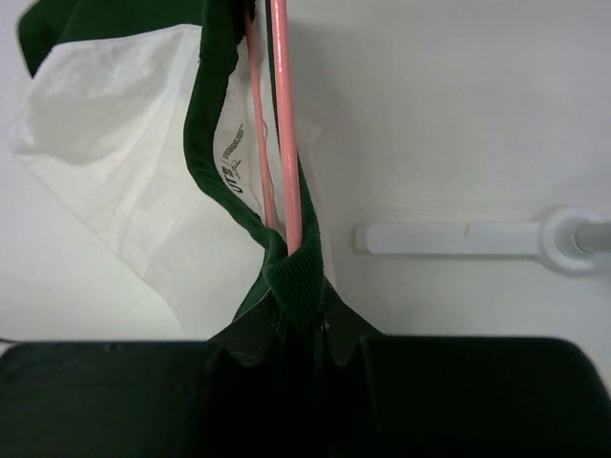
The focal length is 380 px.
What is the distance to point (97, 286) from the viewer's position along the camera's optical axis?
16.24 inches

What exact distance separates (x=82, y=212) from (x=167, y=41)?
198 millimetres

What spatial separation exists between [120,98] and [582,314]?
0.471 meters

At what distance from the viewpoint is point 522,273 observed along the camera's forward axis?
347 millimetres

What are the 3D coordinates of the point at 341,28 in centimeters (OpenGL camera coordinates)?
(3.9, 19.8, -37.0)

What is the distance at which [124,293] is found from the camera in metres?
0.408

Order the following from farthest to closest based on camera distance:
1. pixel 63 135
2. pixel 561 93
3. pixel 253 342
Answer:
pixel 63 135 > pixel 561 93 > pixel 253 342

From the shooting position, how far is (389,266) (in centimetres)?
36.6

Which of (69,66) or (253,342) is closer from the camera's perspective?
(253,342)

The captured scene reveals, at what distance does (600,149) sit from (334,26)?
0.273 metres

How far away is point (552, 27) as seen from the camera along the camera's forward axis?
341 millimetres

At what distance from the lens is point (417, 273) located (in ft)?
1.186

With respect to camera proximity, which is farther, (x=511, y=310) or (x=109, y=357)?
(x=511, y=310)

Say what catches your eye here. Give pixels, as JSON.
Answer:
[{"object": "hanger", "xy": [284, 114]}]

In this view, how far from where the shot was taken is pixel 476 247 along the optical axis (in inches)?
13.33

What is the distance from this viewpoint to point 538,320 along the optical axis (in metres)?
0.345

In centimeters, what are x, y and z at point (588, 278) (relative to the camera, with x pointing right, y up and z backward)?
(26.1, -4.6, -33.8)
